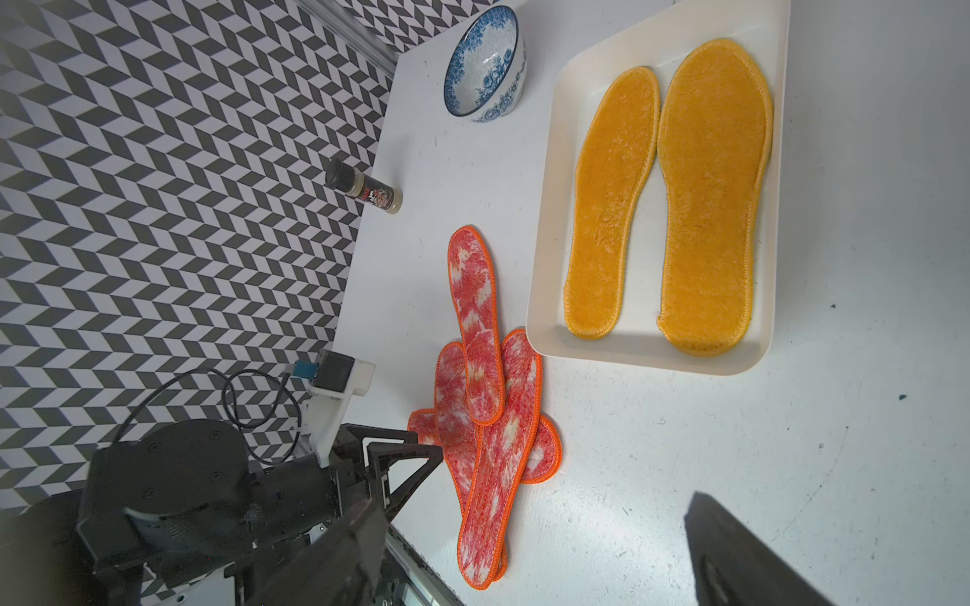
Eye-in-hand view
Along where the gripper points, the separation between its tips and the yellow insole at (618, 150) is 28.0cm.
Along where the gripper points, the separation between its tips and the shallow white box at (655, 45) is 30.3cm.
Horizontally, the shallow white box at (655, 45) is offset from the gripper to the right.
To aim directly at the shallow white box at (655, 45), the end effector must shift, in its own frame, up.
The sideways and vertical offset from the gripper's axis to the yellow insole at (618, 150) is 9.9cm to the right and 7.6cm up.
